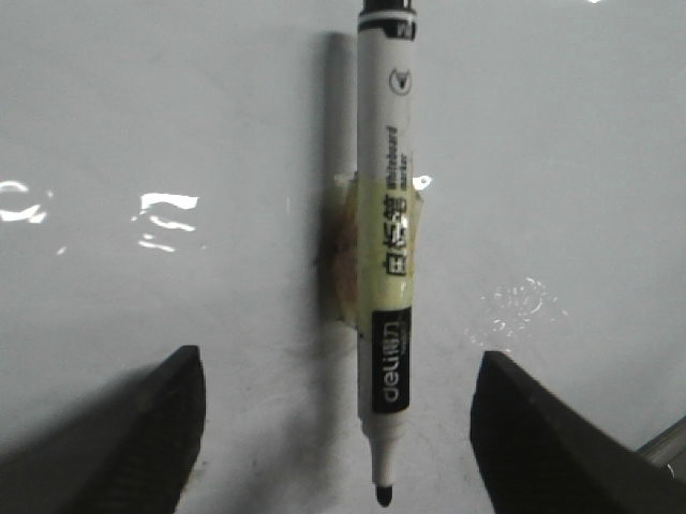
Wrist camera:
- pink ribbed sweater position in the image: Not visible.
- marker in frame: Yes.
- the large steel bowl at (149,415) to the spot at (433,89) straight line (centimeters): Not in this picture.
